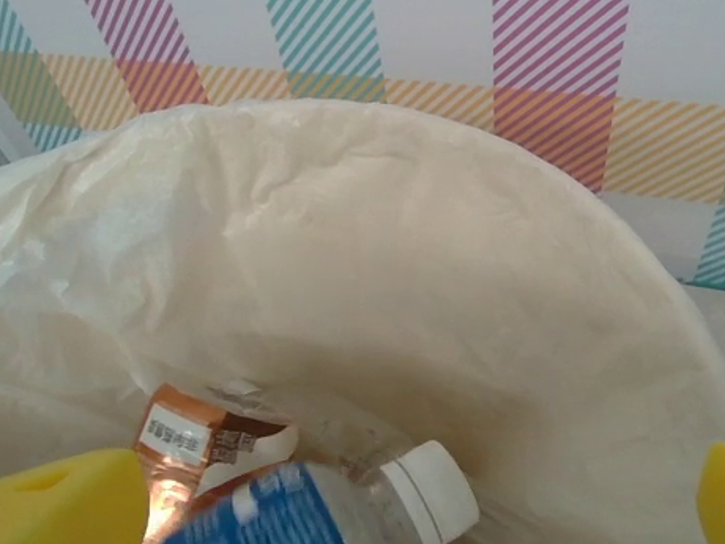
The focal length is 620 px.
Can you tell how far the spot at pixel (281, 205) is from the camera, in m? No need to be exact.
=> About 0.26 m.
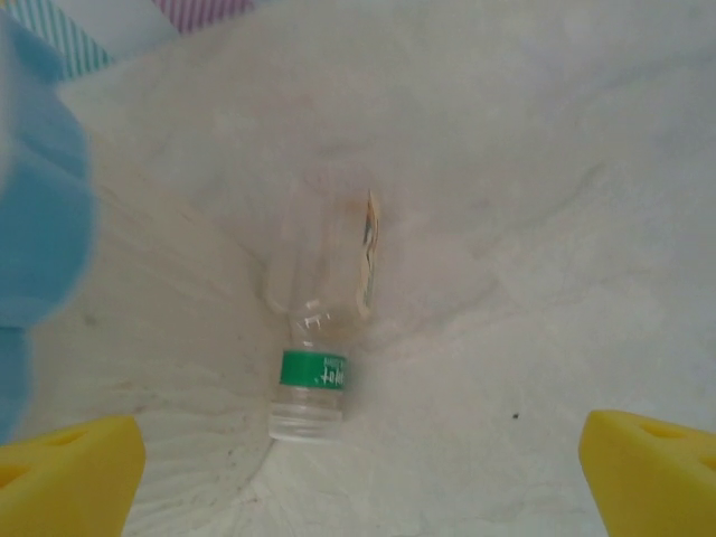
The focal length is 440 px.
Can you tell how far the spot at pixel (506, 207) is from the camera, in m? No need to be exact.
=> About 0.28 m.
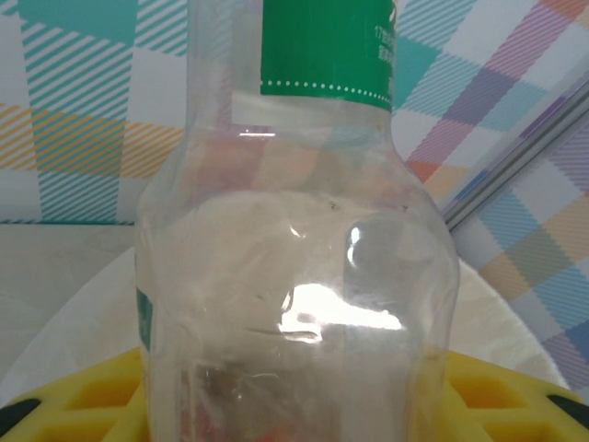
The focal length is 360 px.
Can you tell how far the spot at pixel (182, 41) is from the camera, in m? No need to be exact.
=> About 0.35 m.
